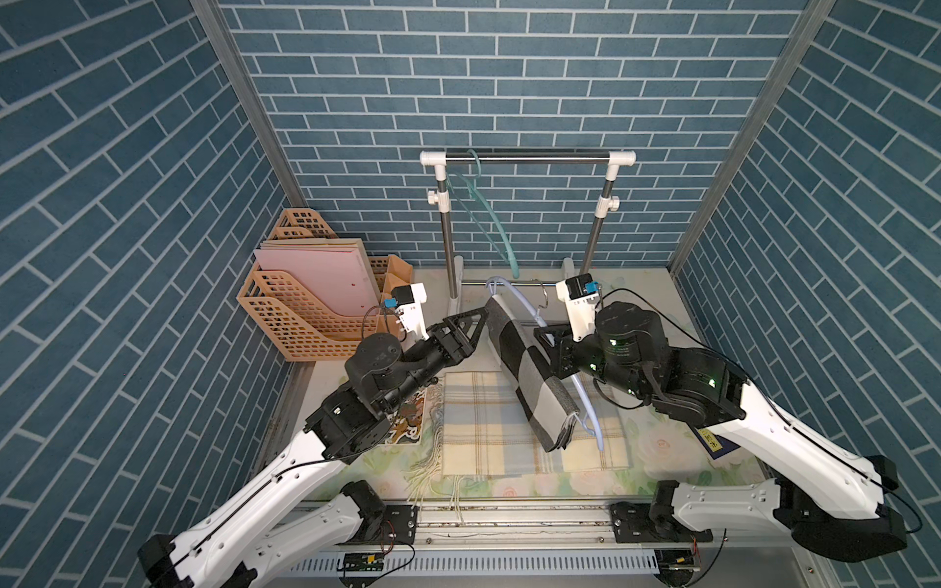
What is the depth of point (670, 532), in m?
0.646
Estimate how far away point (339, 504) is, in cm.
62.5
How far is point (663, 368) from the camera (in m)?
0.435
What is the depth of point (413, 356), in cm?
52.8
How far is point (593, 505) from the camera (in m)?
0.788
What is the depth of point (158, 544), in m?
0.394
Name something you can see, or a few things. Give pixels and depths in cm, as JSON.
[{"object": "aluminium base rail", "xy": [469, 537], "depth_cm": 74.4}]
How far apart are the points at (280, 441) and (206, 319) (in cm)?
35.5
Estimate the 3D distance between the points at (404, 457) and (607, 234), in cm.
87.9
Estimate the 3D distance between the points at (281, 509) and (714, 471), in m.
0.882
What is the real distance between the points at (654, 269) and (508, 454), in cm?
81.9
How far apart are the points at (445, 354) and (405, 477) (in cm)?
44.5
